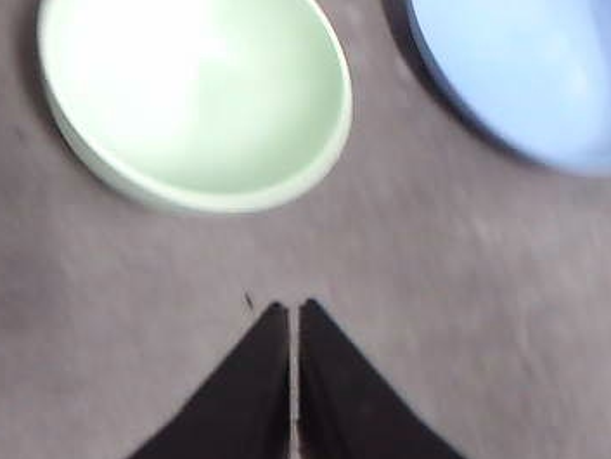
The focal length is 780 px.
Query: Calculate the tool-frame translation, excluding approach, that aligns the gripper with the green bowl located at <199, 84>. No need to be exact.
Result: Aligning the claw with the green bowl located at <199, 84> in the end effector's frame takes 5 cm to the left and 4 cm down.
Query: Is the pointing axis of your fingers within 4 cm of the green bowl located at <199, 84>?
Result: no
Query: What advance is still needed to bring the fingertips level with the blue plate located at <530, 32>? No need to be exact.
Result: Close to 40 cm.
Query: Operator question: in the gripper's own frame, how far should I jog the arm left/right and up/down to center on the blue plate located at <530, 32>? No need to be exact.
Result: Shift 15 cm to the right and 5 cm down.
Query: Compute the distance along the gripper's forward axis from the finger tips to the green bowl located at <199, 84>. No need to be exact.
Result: Approximately 26 cm.
